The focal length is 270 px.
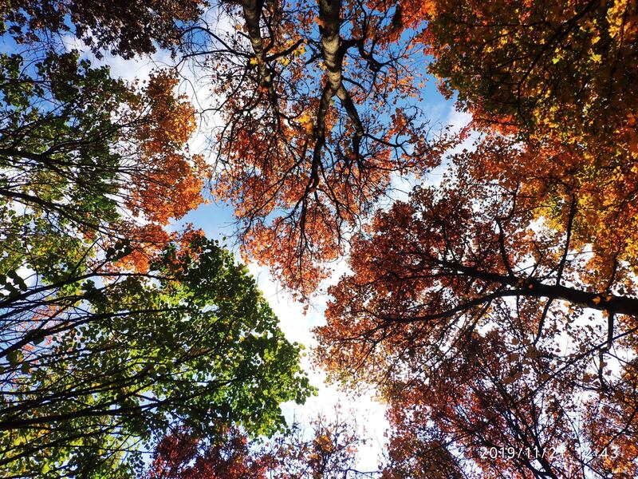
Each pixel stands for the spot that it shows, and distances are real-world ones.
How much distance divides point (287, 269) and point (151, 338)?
19.3ft

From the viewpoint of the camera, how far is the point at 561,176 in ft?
31.3

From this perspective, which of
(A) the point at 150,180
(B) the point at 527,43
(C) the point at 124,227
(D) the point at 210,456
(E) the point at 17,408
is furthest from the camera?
(D) the point at 210,456

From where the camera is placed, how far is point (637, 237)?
8883mm

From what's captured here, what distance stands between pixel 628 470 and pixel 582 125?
11336 millimetres

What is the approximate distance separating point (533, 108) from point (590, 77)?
5.17ft

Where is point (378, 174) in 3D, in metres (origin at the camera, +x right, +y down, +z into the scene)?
(2.24, -2.45, 10.24)

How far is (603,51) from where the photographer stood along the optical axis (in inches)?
187

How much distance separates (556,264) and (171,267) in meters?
14.4

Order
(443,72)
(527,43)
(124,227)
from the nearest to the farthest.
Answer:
(527,43), (443,72), (124,227)

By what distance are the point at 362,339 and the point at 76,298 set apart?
9.43 m

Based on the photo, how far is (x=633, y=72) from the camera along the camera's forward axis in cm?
438

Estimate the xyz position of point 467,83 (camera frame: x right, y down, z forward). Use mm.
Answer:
(3769, -3951, 6891)

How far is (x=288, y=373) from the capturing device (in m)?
8.82

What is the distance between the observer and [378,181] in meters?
10.2

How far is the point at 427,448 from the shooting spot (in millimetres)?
13039

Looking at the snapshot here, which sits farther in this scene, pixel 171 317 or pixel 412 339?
pixel 412 339

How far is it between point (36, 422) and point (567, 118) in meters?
10.1

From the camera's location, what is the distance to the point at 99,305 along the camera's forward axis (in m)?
3.77

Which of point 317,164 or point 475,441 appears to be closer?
point 317,164

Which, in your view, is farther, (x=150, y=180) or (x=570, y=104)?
(x=570, y=104)

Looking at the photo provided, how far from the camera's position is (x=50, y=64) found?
6.74 meters

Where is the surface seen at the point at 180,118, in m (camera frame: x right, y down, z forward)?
(-6.89, -6.02, 13.54)
